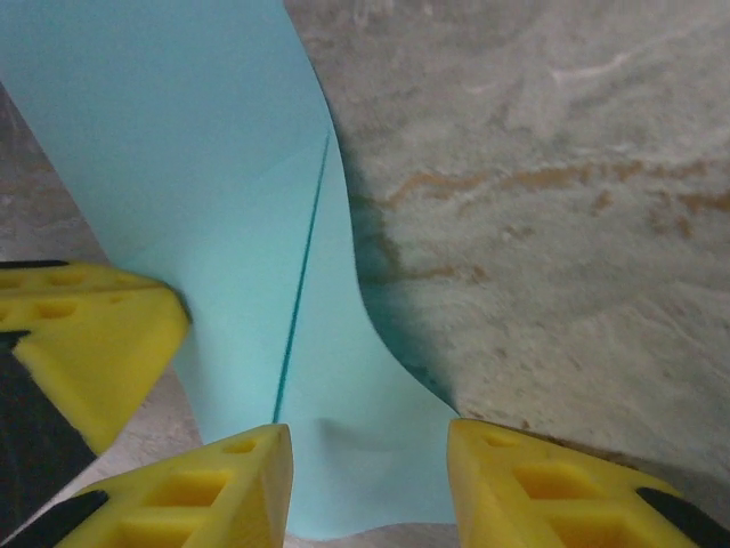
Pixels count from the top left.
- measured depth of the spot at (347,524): 13 cm
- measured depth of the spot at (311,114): 8 cm
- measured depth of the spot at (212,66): 9 cm
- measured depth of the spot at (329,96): 8 cm
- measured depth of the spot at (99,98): 11 cm
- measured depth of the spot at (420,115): 7 cm
